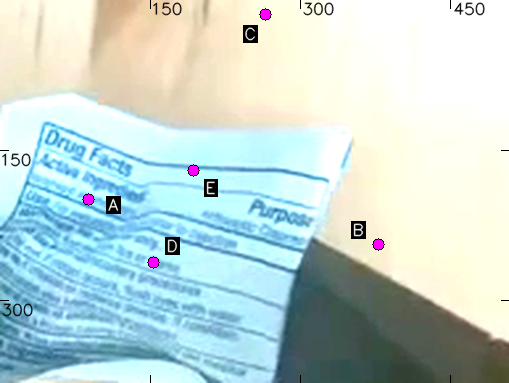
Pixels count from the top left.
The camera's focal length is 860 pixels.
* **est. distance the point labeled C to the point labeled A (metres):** 0.03
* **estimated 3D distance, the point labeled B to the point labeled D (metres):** 0.03
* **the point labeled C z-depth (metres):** 0.11
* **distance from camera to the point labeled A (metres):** 0.11
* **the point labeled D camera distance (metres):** 0.11
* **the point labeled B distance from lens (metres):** 0.12
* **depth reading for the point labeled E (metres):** 0.11
